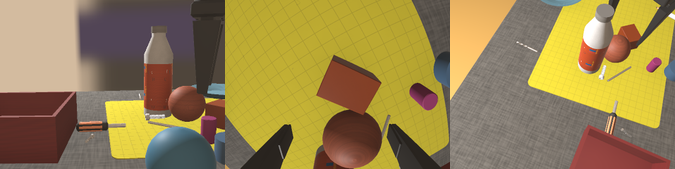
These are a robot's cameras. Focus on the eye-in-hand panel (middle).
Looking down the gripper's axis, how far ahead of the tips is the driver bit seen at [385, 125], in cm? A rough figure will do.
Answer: 6
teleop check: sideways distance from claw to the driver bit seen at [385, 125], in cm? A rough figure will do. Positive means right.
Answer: 6
